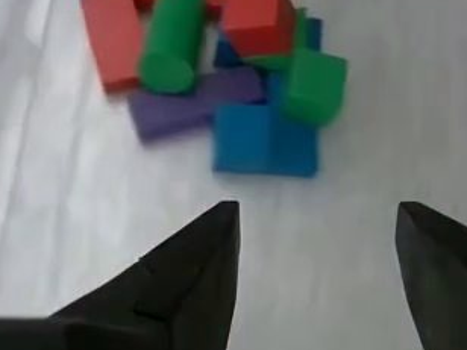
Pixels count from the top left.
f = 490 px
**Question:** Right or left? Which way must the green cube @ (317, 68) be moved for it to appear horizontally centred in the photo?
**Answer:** left

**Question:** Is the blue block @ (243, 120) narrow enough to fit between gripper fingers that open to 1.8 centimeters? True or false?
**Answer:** false

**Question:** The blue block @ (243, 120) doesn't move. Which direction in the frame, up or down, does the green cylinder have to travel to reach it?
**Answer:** down

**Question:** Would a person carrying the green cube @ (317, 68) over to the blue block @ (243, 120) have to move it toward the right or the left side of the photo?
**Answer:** left

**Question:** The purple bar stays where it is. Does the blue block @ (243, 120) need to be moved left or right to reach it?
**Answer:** left

